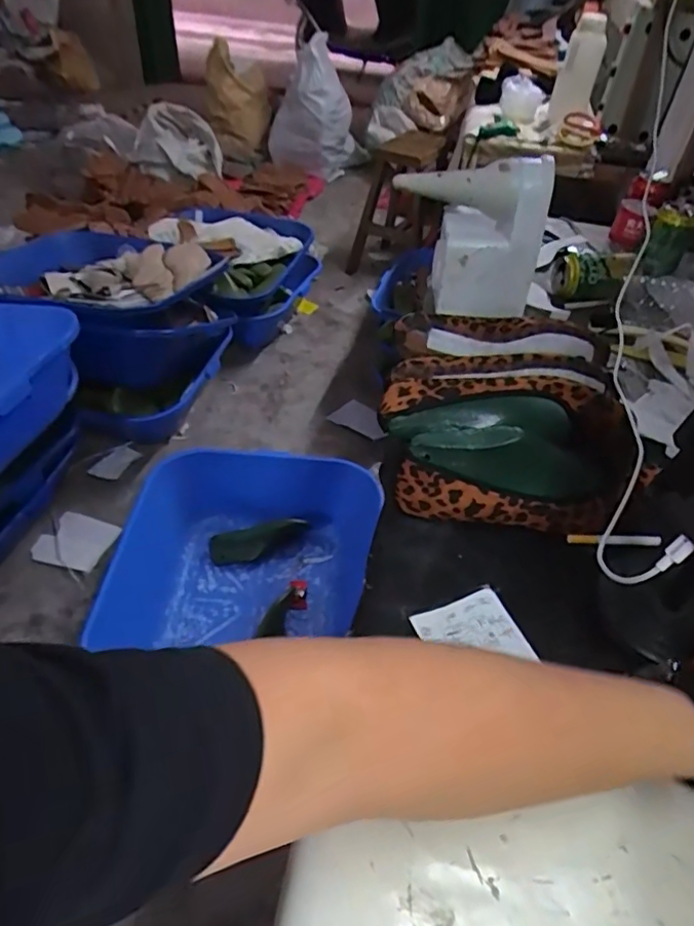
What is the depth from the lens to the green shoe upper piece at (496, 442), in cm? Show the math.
Edges: (387, 427), (602, 466)
Actual span across the line of sight ≈ 20.2 cm
Span in the image = sqrt((602 - 387)^2 + (466 - 427)^2) = 219 px
Focal length ≈ 580 px
Depth = focal length * actual span / span in the image = 580 * 20.2 / 219 = 53.5 cm
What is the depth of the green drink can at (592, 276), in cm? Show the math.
Edges: (550, 274), (627, 274)
Actual span across the line of sight ≈ 11.2 cm
Span in the image = 627 - 550 = 77 px
Depth = focal length * actual span / span in the image = 580 * 11.2 / 77 = 84.4 cm
